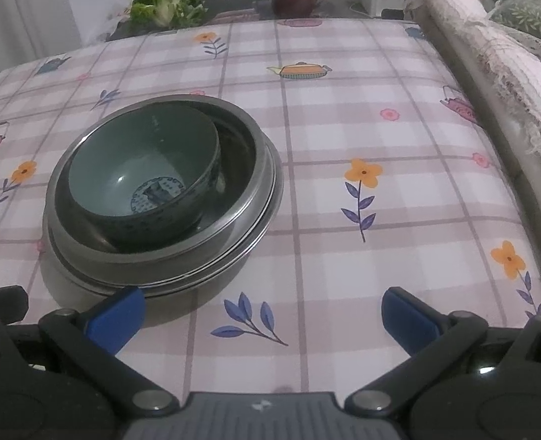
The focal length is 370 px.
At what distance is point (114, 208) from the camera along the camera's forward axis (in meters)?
0.276

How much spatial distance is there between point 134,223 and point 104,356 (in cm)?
15.2

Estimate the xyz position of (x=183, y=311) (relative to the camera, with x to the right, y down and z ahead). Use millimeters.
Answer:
(-60, 63, 247)

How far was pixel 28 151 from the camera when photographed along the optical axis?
1.249 ft

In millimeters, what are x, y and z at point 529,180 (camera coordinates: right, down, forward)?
(259, -37, 307)

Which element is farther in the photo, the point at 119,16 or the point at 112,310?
the point at 119,16

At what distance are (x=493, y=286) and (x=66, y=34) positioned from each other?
1967mm

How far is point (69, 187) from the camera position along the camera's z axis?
229 mm

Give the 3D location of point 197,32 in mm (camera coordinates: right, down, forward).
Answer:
(-120, -308, 552)

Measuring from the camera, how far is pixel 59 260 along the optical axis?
0.236 m

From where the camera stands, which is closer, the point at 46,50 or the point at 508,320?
the point at 508,320

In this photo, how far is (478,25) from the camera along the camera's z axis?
1.353 feet

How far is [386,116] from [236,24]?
0.339m

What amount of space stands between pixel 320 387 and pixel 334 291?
0.068 m

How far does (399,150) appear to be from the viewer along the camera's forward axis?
336 millimetres

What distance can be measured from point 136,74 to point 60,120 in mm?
127

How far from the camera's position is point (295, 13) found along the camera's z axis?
0.645m

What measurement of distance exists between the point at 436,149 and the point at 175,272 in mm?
268

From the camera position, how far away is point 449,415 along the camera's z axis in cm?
5.0

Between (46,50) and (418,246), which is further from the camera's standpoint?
(46,50)

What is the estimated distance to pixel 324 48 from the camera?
482mm

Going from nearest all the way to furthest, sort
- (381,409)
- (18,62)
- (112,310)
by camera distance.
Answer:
(381,409), (112,310), (18,62)

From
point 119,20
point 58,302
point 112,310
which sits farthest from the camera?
point 119,20
